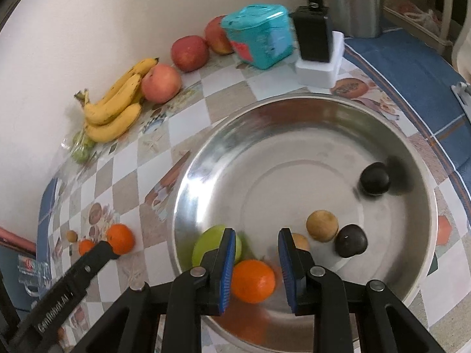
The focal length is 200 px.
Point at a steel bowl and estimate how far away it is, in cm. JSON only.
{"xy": [287, 157], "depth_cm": 19.7}
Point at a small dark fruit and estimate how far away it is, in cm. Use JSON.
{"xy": [350, 243], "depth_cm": 13.2}
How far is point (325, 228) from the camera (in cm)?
14.2
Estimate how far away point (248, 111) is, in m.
0.19
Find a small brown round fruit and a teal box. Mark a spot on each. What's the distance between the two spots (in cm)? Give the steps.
Small brown round fruit: at (321, 223), depth ≈ 14.4 cm
Teal box: at (258, 31), depth ≈ 20.0 cm
Gap in the image plane ≈ 23.0 cm
Depth gap = 20.0 − 14.4 = 5.6 cm
Straight-line distance = √(gap in the image plane² + depth gap²) = √(23.0² + 5.6²) = 23.7 cm
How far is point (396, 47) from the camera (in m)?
0.21
